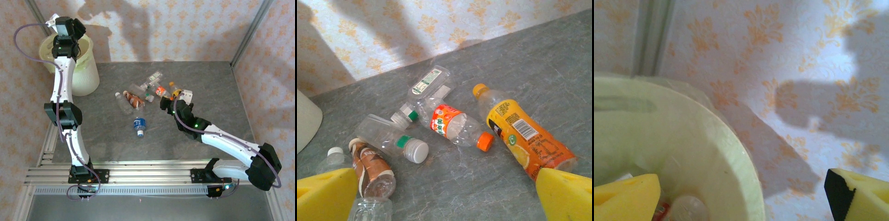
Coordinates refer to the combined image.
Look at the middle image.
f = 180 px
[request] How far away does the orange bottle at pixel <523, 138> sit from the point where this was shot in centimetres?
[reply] 24.6
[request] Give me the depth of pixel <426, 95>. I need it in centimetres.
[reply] 37.3
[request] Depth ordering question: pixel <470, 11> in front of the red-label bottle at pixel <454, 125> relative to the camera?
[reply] No
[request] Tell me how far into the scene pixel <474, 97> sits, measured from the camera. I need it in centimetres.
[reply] 40.2
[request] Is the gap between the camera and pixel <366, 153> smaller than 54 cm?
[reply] Yes
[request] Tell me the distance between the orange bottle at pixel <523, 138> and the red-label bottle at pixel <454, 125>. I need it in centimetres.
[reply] 11.3
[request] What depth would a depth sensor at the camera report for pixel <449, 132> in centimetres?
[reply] 31.4
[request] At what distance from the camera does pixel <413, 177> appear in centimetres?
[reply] 32.8
